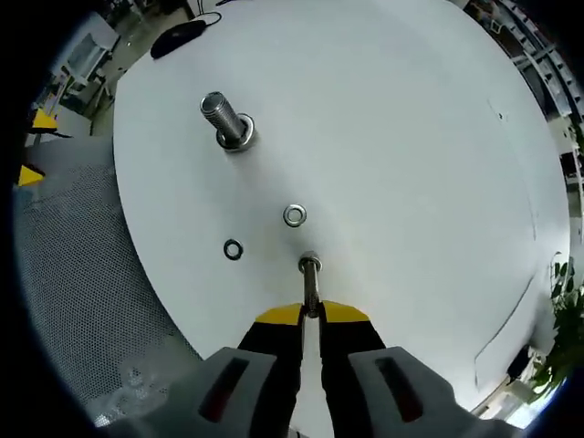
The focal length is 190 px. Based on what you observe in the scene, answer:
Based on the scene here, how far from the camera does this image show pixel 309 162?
16.6 cm

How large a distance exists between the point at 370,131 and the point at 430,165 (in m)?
0.074

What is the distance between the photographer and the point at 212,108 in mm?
100

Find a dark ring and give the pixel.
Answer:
(232, 249)

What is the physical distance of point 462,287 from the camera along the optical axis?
0.164 metres

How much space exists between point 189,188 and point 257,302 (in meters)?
0.130

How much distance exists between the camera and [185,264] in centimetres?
16.6

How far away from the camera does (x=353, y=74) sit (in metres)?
0.167

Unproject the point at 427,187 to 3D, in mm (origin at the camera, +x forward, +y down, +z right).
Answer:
(165, -31, 126)

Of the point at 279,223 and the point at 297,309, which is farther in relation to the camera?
the point at 279,223

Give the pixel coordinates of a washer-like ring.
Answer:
(286, 219)

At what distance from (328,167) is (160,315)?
0.266 m

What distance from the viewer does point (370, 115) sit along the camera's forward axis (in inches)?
6.55

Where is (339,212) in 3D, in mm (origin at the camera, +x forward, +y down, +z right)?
(165, -5, 32)

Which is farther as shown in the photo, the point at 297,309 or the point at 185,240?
the point at 185,240

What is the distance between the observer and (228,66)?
6.65 inches

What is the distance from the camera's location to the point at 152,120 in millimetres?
169

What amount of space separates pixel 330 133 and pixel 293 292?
5.90 inches
